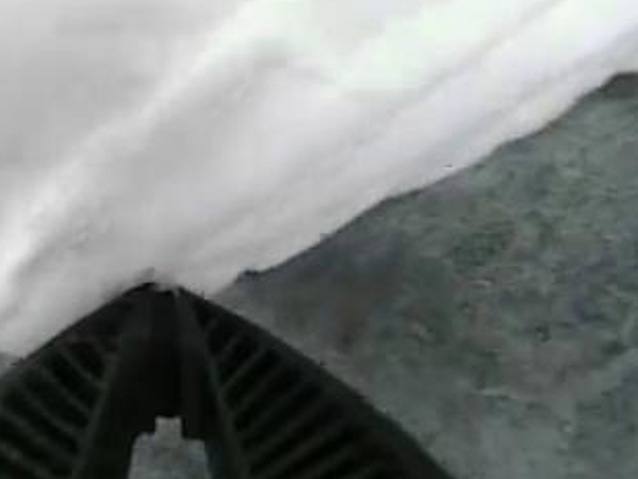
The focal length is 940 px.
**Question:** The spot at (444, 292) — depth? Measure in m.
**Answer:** 0.141 m.

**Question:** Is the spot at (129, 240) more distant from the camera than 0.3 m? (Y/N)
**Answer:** N.

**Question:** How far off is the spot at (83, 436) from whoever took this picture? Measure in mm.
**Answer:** 101 mm.

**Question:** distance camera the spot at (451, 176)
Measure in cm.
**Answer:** 12.7 cm.

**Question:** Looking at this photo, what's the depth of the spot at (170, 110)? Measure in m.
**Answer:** 0.122 m.

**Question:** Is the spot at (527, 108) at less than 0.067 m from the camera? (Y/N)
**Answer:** N.

